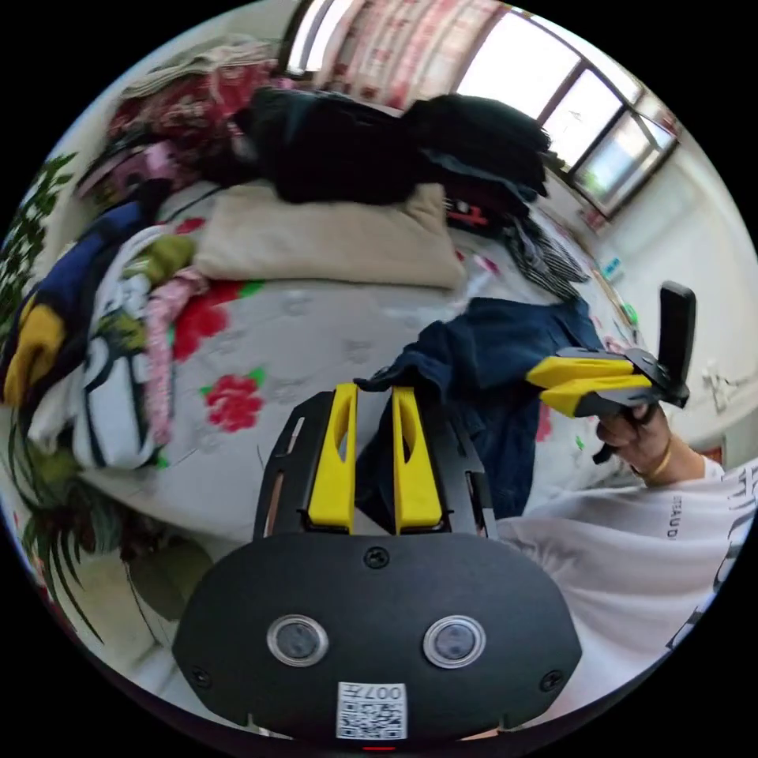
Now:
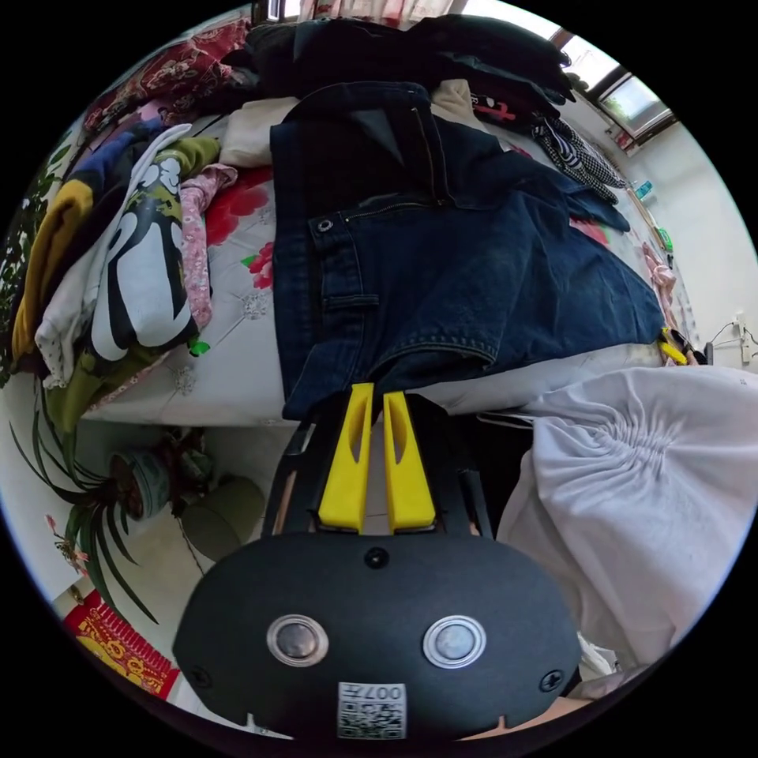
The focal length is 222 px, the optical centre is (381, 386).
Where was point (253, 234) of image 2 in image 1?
[213, 361]
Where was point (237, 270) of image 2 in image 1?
[195, 398]
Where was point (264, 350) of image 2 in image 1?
[213, 481]
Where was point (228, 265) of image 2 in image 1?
[190, 389]
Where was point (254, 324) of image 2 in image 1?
[207, 456]
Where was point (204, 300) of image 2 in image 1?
[166, 424]
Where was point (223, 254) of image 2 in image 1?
[186, 374]
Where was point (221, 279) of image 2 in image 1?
[183, 400]
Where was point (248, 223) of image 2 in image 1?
[211, 346]
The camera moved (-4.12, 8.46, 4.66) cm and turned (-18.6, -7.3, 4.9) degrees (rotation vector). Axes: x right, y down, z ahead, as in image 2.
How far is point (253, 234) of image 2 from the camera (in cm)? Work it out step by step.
Match in image 1: (213, 361)
Lens distortion: too large to triangulate
Estimated depth ≈ 19.9 cm
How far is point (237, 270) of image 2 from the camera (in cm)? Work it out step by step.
Match in image 1: (195, 398)
Lens distortion: too large to triangulate
Estimated depth ≈ 19.5 cm
